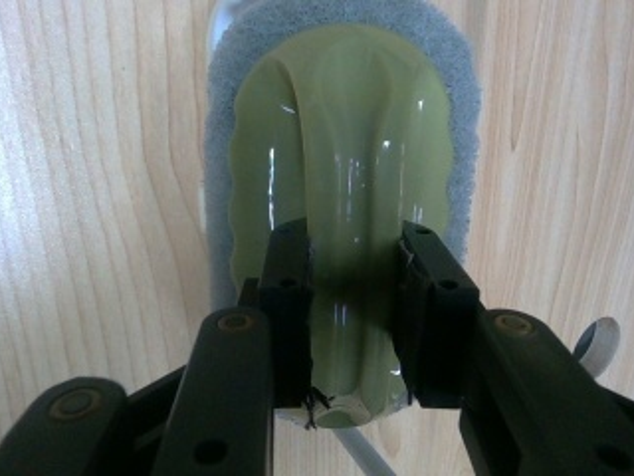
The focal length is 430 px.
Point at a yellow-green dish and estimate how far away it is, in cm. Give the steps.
Location: (343, 145)
Opposite edges: (341, 26), (341, 425)
Apparent size = 425 − 26 = 399 px
Real size ≈ 9.3 cm
Depth = focal length × real size / apparent size = 430 × 9.3 / 399 = 10.0 cm
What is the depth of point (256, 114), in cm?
10.2
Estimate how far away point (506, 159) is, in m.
0.213
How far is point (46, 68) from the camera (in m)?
0.129
